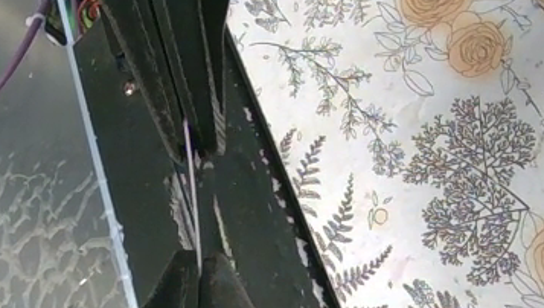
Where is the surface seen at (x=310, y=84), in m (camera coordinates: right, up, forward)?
(0.020, 0.038, 0.372)

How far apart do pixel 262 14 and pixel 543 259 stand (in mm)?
214

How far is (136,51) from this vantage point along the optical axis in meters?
0.133

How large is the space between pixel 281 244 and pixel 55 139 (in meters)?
0.230

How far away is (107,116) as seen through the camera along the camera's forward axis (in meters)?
0.463

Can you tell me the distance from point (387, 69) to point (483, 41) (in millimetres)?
48

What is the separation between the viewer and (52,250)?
1.535ft

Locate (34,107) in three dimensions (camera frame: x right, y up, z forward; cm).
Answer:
(-19.6, 3.8, 52.8)

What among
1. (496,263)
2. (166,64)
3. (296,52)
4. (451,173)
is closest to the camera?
(166,64)

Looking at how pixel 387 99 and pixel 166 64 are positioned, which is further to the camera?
pixel 387 99

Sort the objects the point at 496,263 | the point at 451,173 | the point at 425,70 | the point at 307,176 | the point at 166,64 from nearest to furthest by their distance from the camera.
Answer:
the point at 166,64 → the point at 496,263 → the point at 451,173 → the point at 425,70 → the point at 307,176

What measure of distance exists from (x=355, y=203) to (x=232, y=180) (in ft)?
0.270

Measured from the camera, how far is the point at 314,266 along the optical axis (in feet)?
1.126

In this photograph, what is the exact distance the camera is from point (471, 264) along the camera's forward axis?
297 mm

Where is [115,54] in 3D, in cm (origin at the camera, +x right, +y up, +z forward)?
(-11.3, 7.2, 46.9)

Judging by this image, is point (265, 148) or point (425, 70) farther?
point (265, 148)

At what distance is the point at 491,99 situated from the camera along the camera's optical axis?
31.1 centimetres

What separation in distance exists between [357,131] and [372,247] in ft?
0.200

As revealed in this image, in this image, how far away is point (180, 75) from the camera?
136 millimetres

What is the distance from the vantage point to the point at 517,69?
12.14 inches

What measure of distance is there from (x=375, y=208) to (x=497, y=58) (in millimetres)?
89

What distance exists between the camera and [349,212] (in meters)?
0.339

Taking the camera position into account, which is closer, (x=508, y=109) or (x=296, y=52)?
(x=508, y=109)
